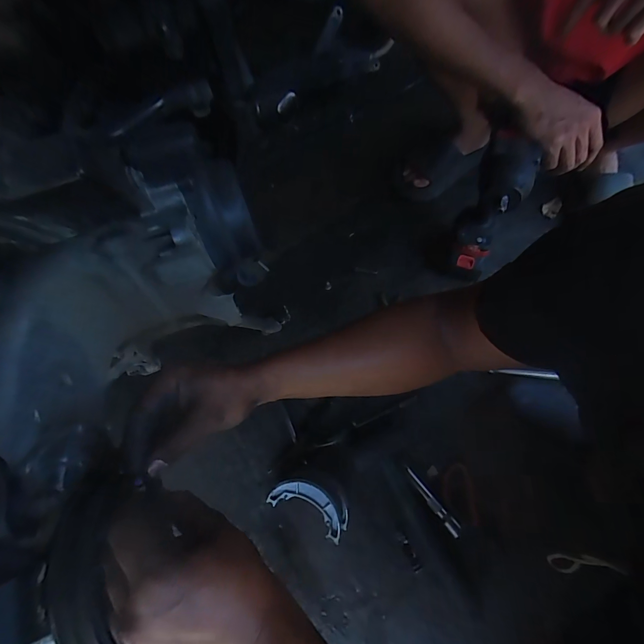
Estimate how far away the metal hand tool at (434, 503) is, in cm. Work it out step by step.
Edge pixels: (405, 466), (460, 535)
Real span across the view ≈ 13.3 cm
Span in pixels = √((460 − 405)² + (535 − 466)²) = 88 px
Focal length ≈ 370 px
Depth = focal length × real span / span in pixels = 370 × 13.3 / 88 = 55.9 cm
